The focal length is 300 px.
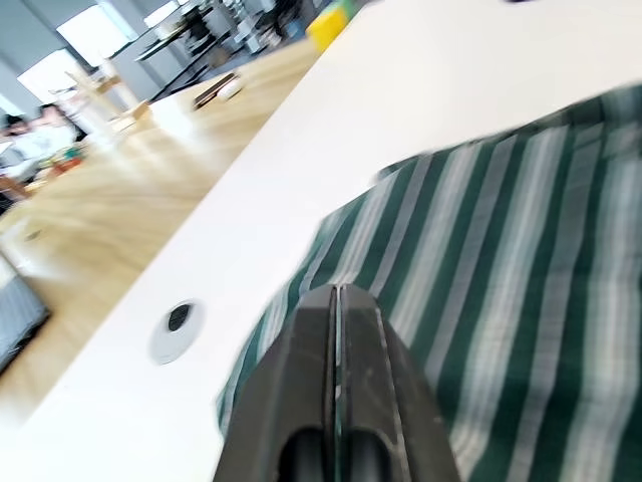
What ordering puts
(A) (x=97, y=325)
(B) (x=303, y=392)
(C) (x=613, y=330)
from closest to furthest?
1. (B) (x=303, y=392)
2. (C) (x=613, y=330)
3. (A) (x=97, y=325)

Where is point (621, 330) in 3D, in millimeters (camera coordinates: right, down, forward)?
(122, 29, 126)

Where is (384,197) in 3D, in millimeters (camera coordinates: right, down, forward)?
(41, -48, 222)

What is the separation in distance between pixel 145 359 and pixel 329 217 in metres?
0.197

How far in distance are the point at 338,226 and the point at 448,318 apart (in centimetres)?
11.2

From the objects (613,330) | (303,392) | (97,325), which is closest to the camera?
(303,392)

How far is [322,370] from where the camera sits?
0.201 feet

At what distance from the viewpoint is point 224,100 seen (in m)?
0.688

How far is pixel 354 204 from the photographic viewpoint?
0.238 metres

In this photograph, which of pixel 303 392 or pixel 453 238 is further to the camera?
pixel 453 238

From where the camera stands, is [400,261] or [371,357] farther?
[400,261]

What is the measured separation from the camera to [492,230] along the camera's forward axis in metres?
0.175

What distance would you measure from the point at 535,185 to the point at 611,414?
0.122 metres

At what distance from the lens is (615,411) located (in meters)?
0.114

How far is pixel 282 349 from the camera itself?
2.59 inches

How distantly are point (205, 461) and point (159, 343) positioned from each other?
117mm

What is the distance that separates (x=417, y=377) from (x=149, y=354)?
0.267m

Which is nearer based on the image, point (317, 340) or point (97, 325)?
point (317, 340)

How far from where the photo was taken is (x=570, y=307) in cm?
13.8

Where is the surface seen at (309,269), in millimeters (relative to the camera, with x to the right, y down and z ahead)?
(-13, 5, 211)

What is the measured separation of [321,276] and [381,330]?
4.96 inches

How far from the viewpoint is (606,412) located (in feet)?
0.378

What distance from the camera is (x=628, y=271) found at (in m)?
0.136
